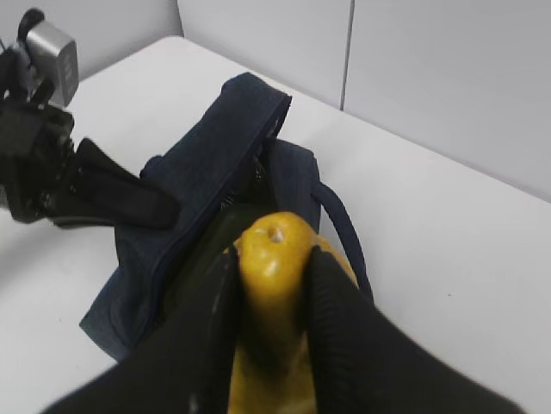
How far is the point at (x=440, y=256) from me, looking through this camera? Tell me briefly.
Around 0.454 metres.

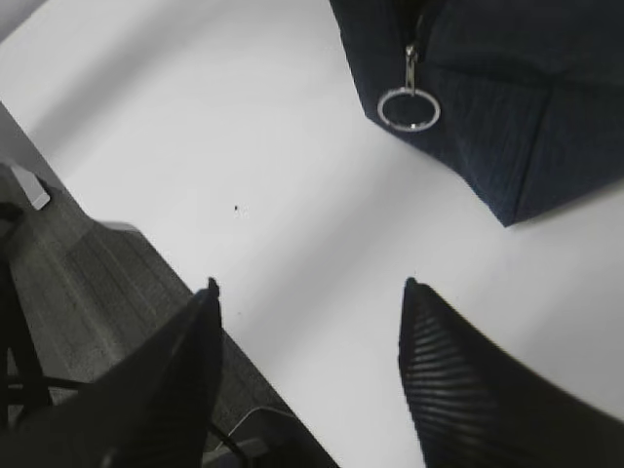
How far is the point at (x=410, y=236) from me, looking through this camera? Tell me briefly.
Around 0.287 metres.

